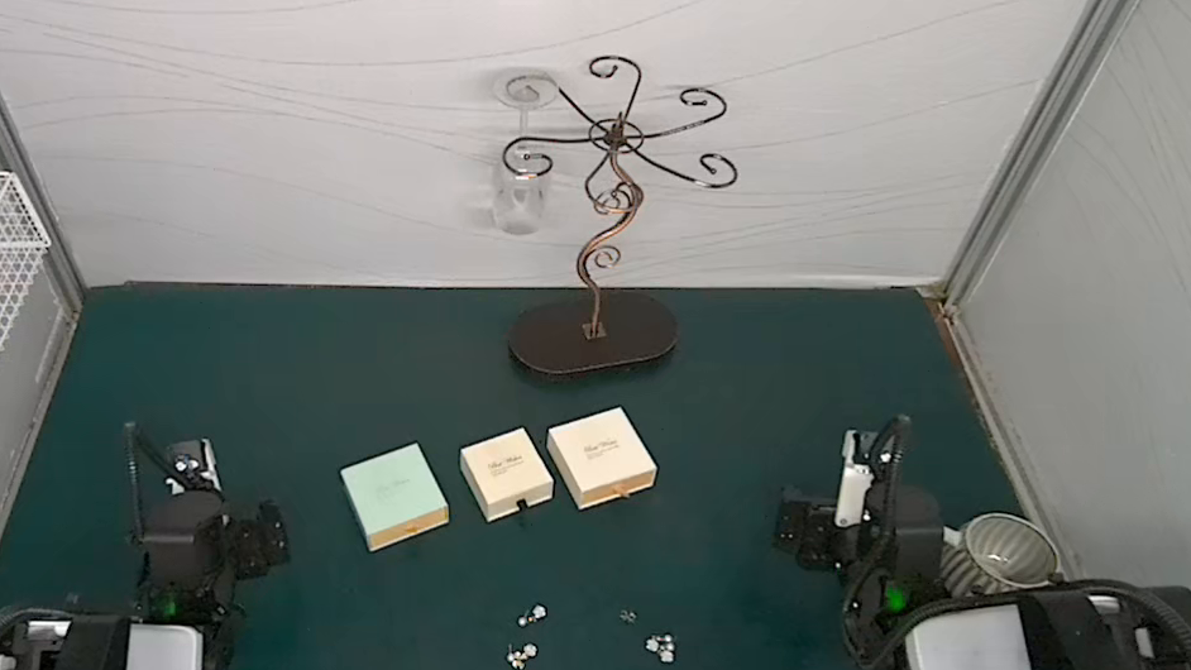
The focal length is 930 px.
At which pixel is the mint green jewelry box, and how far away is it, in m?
(395, 496), 0.998 m
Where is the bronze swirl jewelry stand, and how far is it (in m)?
(620, 171), 0.988 m
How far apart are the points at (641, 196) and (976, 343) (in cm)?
60.0
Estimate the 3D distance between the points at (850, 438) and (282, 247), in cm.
74.2
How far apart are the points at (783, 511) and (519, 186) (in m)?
0.458
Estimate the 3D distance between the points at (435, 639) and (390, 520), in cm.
13.1
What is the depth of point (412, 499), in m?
0.998
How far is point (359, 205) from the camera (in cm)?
118.4
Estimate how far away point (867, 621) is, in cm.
74.8
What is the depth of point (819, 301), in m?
1.240
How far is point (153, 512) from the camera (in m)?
0.729
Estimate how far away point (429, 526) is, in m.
0.982
